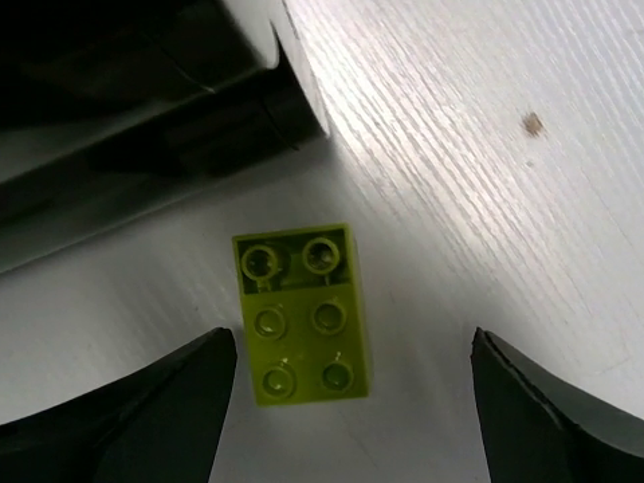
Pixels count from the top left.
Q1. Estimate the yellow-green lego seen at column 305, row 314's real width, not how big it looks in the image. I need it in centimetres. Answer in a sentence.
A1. The width of the yellow-green lego seen at column 305, row 314 is 3.2cm.

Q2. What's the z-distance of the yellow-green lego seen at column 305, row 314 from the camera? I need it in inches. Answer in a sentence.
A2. The range from the camera to the yellow-green lego seen at column 305, row 314 is 5.4in.

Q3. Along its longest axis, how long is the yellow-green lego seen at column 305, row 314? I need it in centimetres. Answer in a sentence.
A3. In the real world, the longest dimension of the yellow-green lego seen at column 305, row 314 is about 4.6cm.

